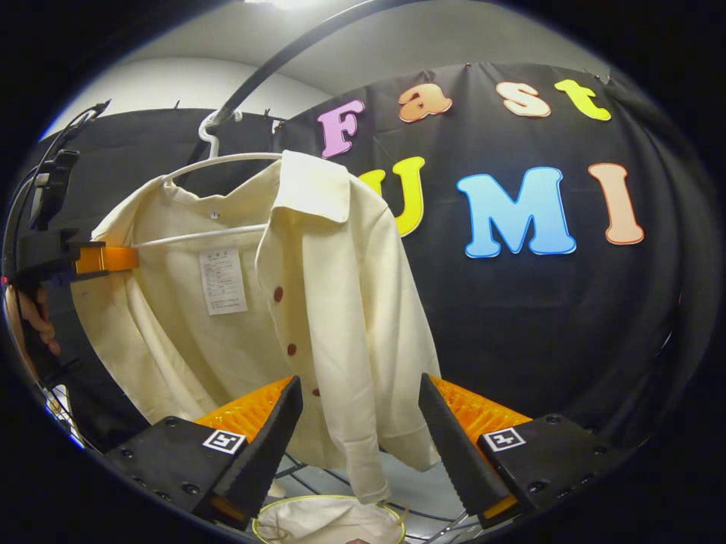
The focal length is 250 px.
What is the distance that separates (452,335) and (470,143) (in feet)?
2.349

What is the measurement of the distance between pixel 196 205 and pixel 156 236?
0.067 m

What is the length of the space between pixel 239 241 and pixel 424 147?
2.484 feet

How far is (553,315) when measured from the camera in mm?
531

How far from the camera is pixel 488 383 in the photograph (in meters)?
0.644

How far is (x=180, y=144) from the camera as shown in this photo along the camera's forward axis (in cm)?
80.5

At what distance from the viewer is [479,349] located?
66.2 cm

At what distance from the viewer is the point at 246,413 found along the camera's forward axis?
88 mm

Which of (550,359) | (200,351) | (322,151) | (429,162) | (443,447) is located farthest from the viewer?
(322,151)

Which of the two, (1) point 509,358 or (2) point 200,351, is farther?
(1) point 509,358

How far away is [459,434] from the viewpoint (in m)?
0.072

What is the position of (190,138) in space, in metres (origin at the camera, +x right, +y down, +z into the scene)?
(-0.903, -0.811, 0.839)

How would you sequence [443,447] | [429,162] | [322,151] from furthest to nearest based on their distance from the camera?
[322,151] → [429,162] → [443,447]

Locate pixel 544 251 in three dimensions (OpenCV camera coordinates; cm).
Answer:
(51.1, -7.0, 54.1)

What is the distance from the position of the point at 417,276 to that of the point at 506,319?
0.328 metres

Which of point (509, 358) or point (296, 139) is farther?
point (296, 139)

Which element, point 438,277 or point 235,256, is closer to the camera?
point 235,256

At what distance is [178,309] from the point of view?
0.709 feet

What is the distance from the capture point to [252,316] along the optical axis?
0.248m

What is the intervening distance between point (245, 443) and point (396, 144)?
0.966m

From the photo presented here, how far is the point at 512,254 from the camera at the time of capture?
599mm

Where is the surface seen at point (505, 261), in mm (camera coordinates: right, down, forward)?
(412, -36, 613)

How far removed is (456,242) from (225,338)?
667mm
